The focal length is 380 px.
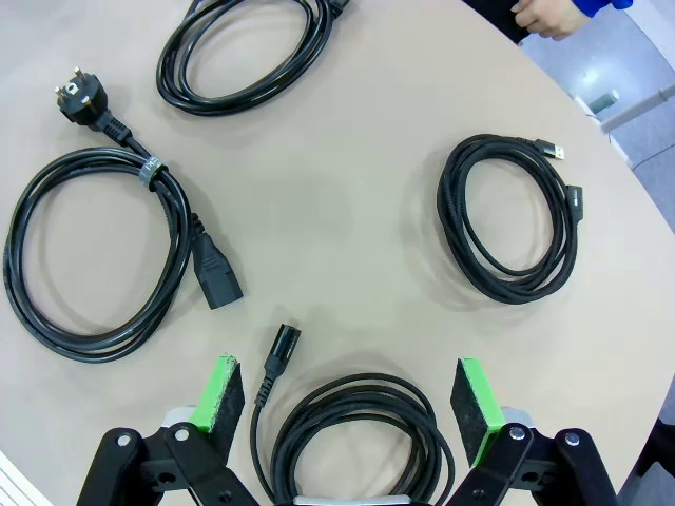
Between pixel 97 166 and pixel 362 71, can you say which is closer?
pixel 97 166

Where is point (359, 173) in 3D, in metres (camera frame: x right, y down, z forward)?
(0.015, -0.063, 0.275)

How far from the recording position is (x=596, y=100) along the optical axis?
1432 mm

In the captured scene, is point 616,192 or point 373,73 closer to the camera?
point 373,73

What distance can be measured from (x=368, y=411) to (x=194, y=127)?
23.9 cm

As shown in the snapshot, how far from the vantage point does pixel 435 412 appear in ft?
0.863

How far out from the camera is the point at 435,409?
0.264m

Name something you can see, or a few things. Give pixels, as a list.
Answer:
- thin cable [455,227]

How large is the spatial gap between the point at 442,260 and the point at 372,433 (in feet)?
0.443

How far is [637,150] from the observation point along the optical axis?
1445 millimetres

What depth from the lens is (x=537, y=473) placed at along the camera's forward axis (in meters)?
0.085

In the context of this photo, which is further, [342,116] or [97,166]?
[342,116]

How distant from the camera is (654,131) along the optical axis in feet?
4.904

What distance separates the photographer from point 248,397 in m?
0.242

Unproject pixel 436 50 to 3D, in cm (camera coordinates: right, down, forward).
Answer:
(8.8, -19.0, 30.4)

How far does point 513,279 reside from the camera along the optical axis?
287 millimetres

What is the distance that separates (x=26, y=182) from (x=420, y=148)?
1.037 feet

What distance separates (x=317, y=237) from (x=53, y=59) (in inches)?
11.55
